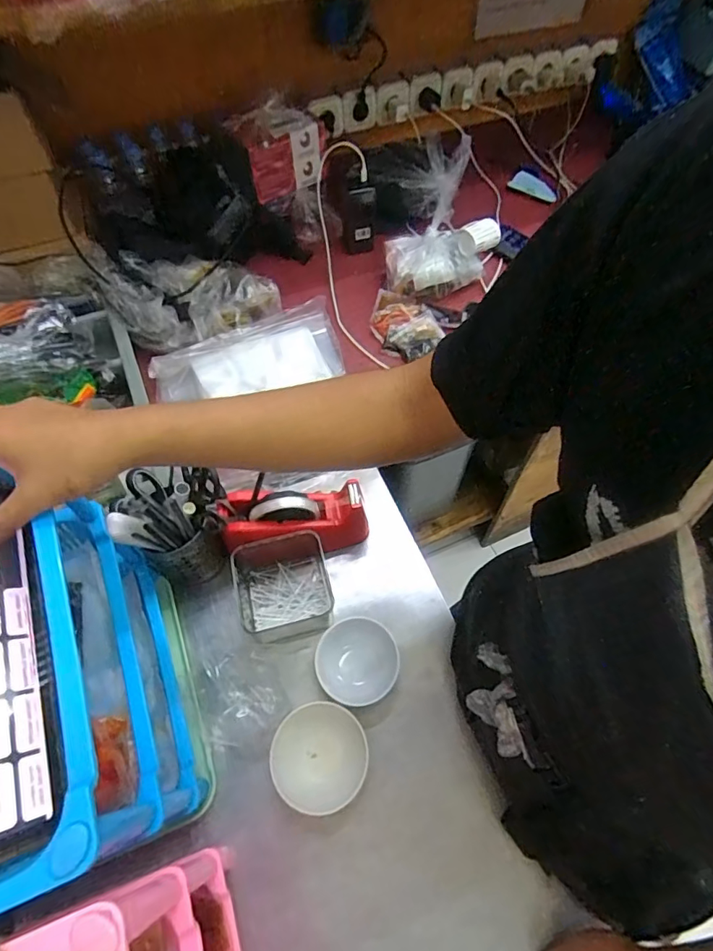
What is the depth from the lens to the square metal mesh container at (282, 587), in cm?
65.4
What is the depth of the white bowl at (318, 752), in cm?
57.0
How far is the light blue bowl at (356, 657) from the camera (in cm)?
61.7
